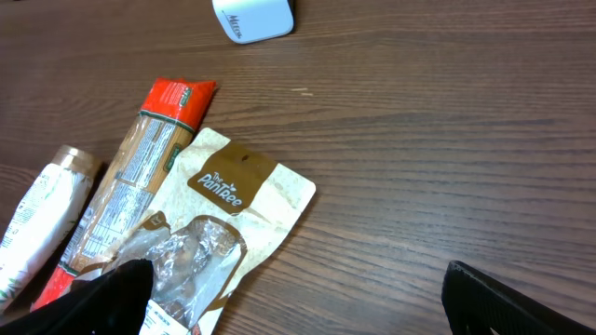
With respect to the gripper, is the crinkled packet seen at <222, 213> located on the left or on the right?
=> left
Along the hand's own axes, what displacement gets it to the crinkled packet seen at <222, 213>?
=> left by 6.9 centimetres, down by 8.5 centimetres, forward by 16.4 centimetres
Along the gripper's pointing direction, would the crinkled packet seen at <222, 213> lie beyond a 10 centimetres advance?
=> yes
